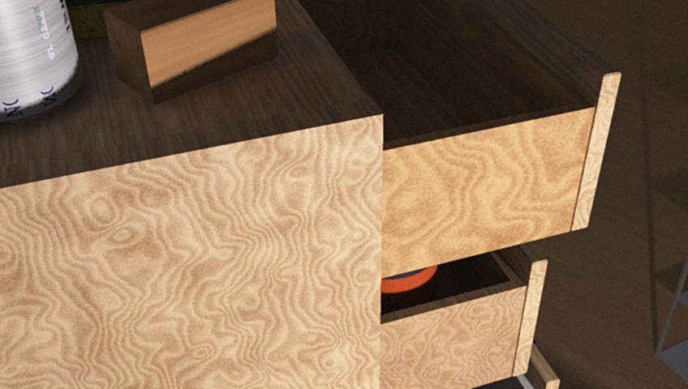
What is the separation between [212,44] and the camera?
15.72 inches

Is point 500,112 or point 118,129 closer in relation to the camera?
point 118,129

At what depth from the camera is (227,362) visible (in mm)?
447

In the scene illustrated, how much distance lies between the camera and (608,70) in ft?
1.494

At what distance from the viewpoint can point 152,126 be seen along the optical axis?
0.378 m

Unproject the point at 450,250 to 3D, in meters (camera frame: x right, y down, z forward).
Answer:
(0.069, 0.036, 0.497)

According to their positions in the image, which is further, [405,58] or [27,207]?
[405,58]

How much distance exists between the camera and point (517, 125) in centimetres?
45.4

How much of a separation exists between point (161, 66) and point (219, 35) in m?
0.036

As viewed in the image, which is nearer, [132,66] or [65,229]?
[65,229]

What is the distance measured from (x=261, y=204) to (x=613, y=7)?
3764mm

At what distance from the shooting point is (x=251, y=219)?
39.2 cm

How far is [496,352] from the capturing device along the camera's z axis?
57.8 centimetres

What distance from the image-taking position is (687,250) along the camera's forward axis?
2348 mm

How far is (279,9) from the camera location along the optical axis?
1.594 ft

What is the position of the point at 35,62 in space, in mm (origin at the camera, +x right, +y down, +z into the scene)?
(-146, -62, 365)

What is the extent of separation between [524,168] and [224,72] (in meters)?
0.193

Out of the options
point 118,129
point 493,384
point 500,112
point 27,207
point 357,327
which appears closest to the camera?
point 27,207

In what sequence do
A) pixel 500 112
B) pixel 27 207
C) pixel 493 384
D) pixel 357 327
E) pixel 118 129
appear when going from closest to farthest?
pixel 27 207 → pixel 118 129 → pixel 357 327 → pixel 500 112 → pixel 493 384

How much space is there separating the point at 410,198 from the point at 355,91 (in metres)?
0.087

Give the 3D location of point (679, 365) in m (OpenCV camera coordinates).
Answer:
(0.863, 0.441, 1.984)

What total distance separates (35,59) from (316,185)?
148 millimetres

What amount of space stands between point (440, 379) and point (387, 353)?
62 mm
